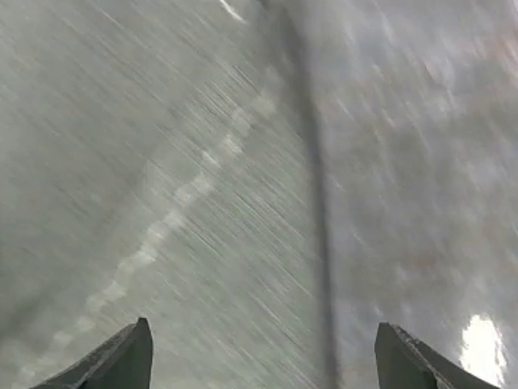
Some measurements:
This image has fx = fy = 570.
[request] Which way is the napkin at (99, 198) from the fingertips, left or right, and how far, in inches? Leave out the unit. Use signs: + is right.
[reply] -3.2
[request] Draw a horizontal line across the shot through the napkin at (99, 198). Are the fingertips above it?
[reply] no
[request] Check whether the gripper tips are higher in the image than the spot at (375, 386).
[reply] yes
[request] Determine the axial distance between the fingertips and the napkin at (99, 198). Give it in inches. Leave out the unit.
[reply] 4.8
